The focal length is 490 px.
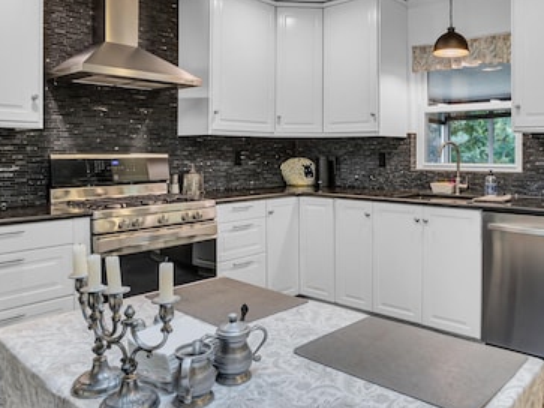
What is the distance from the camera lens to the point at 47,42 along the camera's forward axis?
10.4 ft

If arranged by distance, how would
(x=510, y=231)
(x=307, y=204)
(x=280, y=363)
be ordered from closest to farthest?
(x=280, y=363), (x=510, y=231), (x=307, y=204)

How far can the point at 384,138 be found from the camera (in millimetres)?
4074

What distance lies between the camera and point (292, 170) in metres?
4.38

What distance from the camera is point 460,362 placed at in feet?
3.71

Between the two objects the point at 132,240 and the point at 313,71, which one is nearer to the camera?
the point at 132,240

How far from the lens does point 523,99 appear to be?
2.83 meters

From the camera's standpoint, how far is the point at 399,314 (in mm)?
3413

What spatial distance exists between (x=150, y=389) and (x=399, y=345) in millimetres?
588

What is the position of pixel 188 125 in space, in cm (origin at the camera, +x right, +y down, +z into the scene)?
(-61, -59, 377)

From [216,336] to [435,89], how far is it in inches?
131

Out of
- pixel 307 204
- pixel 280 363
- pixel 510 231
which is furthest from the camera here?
pixel 307 204

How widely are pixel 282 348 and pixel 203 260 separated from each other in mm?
2214

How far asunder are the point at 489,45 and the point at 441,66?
416 mm

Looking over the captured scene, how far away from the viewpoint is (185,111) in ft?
12.4

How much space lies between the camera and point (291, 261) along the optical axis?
3948 millimetres

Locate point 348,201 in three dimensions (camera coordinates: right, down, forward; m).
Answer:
(0.58, -0.02, 3.65)

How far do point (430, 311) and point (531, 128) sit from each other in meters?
1.35

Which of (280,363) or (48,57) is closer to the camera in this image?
(280,363)

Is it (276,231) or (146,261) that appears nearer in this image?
(146,261)

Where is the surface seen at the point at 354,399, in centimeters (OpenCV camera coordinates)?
(17, 38, 99)

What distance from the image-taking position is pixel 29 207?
10.1 ft

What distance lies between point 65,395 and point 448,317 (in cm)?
256
